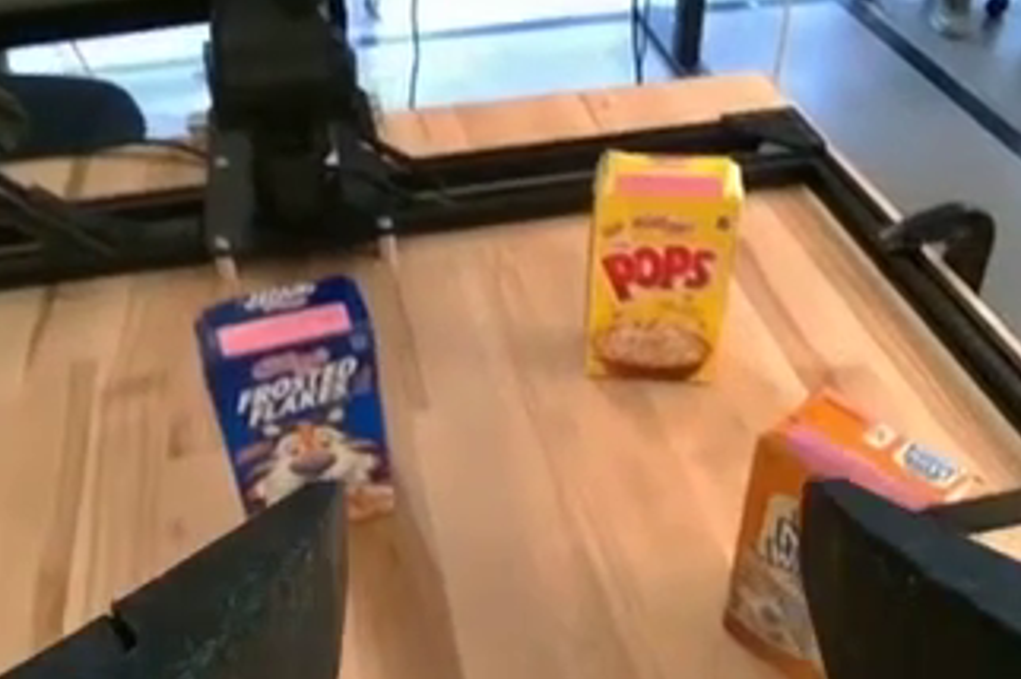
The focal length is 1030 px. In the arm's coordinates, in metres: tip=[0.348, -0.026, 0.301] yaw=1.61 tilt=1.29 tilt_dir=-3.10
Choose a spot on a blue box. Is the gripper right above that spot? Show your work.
Blue box: at (290, 344)
Spot straight below the gripper: below the picture
Gap right in the picture ≈ -0.100 m
Gap up in the picture ≈ 0.274 m
Picture right, in the arm's axes = (cos(yaw), sin(yaw)) = (cos(1.61), sin(1.61)) = (-0.039, 0.999)
Picture up, in the arm's axes = (-sin(yaw), cos(yaw)) = (-0.999, -0.039)
Move = gap right × picture right + gap up × picture up = -0.100 × (-0.039, 0.999) + 0.274 × (-0.999, -0.039) = (-0.270, -0.111) m
Target = tip + move = (0.348, -0.026) + (-0.270, -0.111) = (0.078, -0.137) m
Length of the move = √((-0.270)² + (-0.111)²) = 0.292 m
Lined up (within 0.02 m)? 0.292 ≥ 0.02, so no
